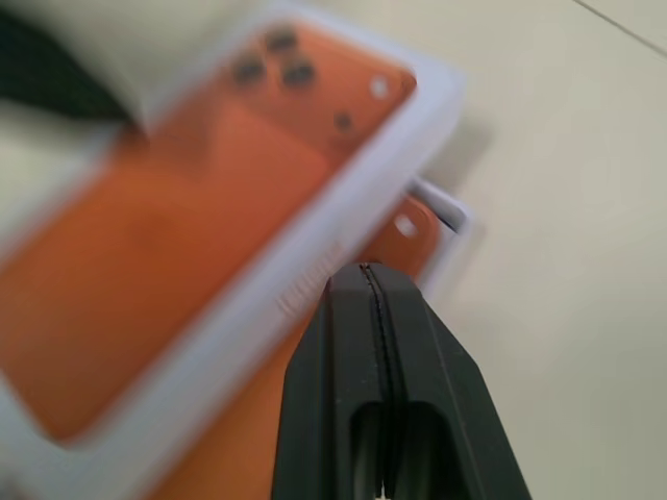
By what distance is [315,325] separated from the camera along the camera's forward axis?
0.07 m

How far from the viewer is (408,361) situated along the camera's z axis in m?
0.06

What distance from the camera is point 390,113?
0.438 feet

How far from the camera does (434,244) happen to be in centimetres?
15.1

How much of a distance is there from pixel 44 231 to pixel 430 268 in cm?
13.1

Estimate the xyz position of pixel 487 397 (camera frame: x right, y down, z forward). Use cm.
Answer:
(2.4, 2.2, 6.1)

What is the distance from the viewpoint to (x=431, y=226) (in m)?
0.15

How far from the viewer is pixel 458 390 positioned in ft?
0.20

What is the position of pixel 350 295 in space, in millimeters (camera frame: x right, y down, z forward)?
(4, 8, 74)

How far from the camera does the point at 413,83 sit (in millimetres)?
136

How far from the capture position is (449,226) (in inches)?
6.27

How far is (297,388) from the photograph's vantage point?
2.40 inches

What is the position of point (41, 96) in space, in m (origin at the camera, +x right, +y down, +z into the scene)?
(-0.076, -0.041, 0.108)

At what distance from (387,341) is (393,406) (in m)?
0.01

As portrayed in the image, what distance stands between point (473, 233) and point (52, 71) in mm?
148

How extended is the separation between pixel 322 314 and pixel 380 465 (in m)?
0.03
